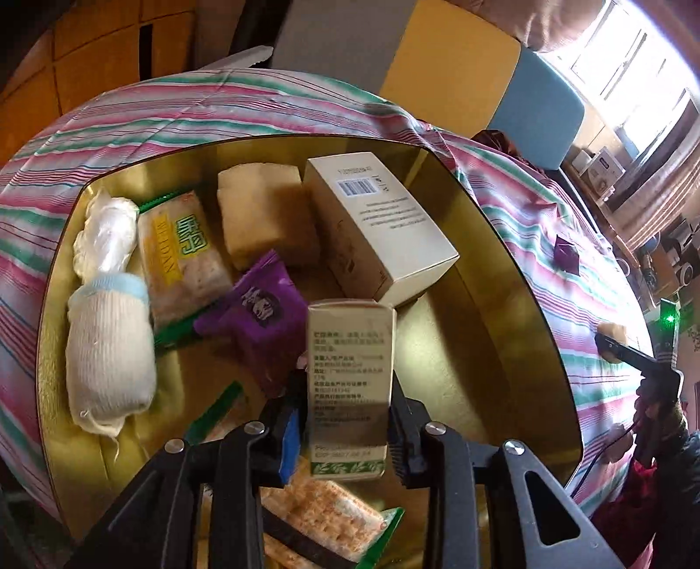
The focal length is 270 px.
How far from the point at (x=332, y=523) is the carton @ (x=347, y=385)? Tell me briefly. Approximately 6.5 cm.
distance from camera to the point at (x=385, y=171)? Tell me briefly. Roughly 15.9 cm.
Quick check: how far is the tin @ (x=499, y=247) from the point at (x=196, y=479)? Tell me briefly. roughly 20.6 cm
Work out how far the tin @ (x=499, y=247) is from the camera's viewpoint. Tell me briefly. About 16.2 cm from the camera.
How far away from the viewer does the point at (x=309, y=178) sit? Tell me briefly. Approximately 15.2 cm.
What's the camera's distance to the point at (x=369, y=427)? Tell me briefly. The depth is 9.1 cm.
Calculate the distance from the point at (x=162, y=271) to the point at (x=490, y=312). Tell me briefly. roughly 22.4 cm
